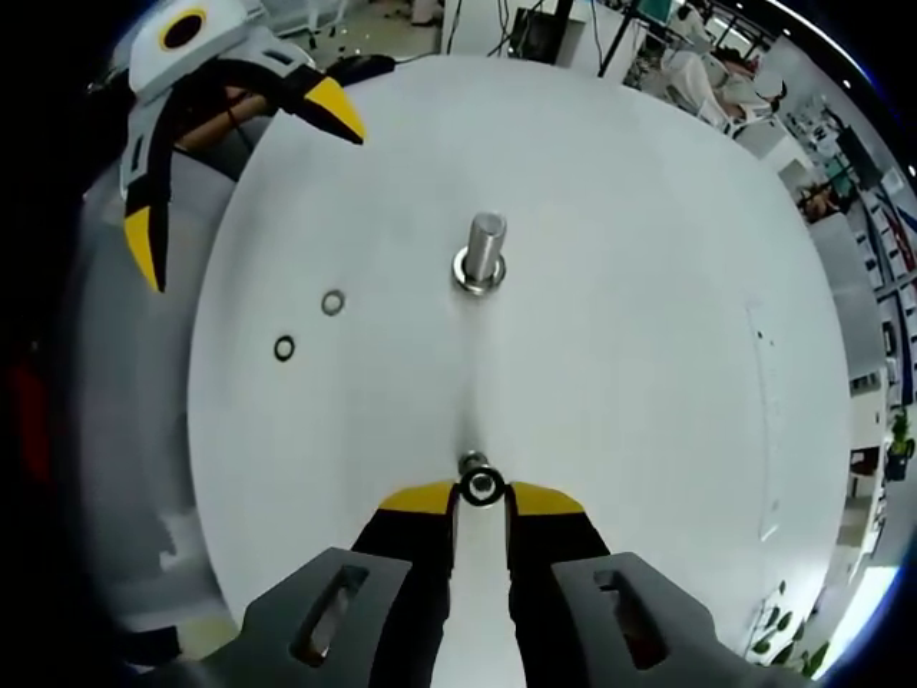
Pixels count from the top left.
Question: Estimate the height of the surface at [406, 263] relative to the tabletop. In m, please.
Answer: Roughly 0.000 m.

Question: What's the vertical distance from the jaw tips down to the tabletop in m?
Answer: Roughly 0.057 m.

